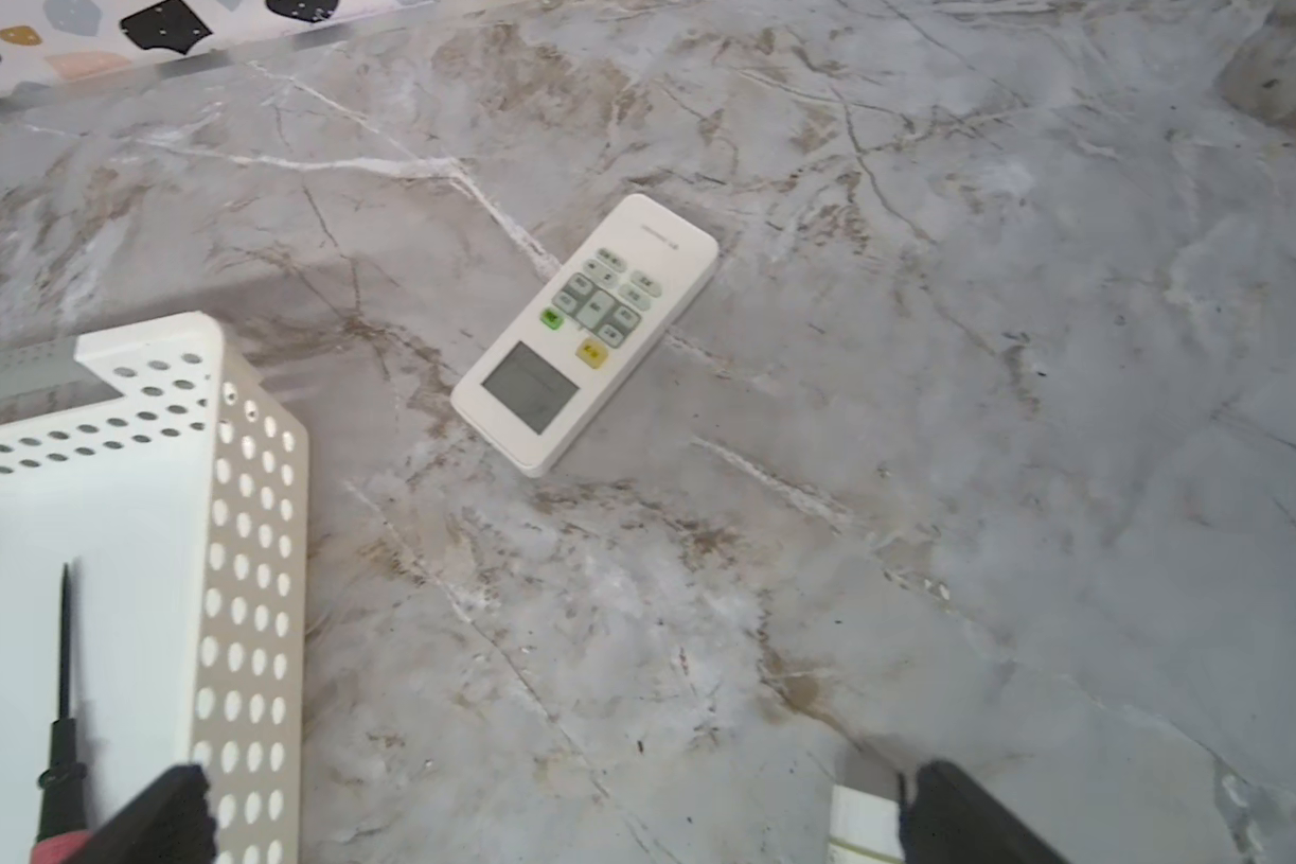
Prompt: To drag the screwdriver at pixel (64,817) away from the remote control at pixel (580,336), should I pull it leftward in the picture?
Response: yes

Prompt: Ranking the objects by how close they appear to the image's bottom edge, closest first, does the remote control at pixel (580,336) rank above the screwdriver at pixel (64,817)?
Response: no

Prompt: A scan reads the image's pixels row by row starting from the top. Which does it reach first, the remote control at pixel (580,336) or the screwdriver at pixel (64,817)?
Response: the remote control

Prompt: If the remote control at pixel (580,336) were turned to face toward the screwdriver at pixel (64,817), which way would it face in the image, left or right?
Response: left

